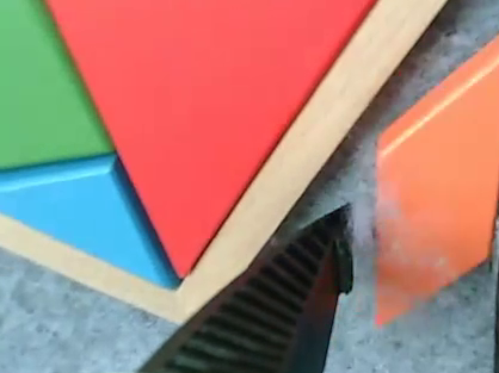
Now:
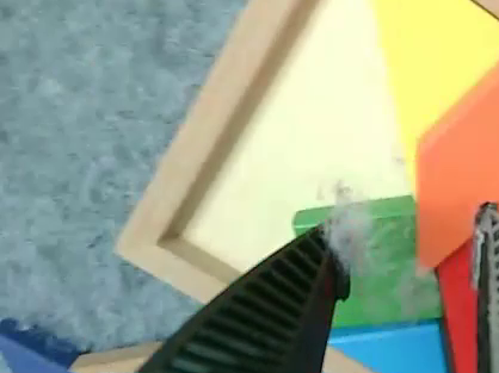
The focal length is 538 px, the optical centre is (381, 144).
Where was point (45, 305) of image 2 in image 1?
out of view
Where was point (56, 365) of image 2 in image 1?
out of view
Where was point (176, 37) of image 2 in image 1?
out of view
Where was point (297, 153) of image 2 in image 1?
out of view
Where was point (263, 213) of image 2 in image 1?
out of view
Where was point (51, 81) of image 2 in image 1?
out of view
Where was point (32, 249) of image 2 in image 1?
out of view
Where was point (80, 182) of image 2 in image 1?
out of view
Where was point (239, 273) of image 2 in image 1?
out of view
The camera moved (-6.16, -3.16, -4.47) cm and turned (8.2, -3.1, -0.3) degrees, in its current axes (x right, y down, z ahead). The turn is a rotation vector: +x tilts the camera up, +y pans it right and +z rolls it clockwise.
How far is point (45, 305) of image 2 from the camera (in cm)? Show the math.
Same point in image 1: out of view, so can't triangulate
Estimated depth ≈ 16.7 cm
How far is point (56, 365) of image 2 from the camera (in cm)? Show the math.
Same point in image 1: out of view, so can't triangulate
Estimated depth ≈ 16.6 cm
